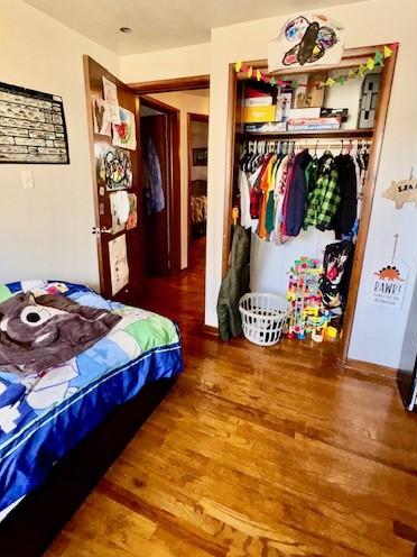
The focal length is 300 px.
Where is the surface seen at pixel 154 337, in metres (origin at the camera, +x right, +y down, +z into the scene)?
(-0.27, 0.29, 1.56)

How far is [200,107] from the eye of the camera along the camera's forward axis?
364 cm

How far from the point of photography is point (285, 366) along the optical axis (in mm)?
2190

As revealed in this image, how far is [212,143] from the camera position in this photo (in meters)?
2.12

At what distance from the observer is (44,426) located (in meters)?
1.07

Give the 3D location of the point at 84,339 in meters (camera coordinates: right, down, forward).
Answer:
(-0.57, 0.27, 1.43)

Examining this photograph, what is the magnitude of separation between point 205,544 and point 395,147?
2.14m

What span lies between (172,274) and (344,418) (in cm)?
258

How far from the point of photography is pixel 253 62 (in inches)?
72.0

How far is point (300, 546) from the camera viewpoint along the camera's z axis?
1.21 metres

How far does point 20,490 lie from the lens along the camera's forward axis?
0.98 meters

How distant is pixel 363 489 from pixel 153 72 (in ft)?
9.86

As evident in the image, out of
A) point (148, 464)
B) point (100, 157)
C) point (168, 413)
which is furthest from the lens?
point (100, 157)

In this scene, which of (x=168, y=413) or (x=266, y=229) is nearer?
(x=168, y=413)

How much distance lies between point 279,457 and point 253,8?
2.46 metres

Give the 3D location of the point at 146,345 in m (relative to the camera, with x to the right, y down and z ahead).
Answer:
(-0.30, 0.32, 1.51)

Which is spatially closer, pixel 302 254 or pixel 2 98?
pixel 2 98

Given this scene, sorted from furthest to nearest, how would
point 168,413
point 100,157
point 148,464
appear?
1. point 100,157
2. point 168,413
3. point 148,464

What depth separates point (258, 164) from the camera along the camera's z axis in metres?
2.17

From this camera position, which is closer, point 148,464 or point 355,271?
point 148,464

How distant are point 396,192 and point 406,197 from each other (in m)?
0.06

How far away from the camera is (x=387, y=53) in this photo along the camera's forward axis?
153cm

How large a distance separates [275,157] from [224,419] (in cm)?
173
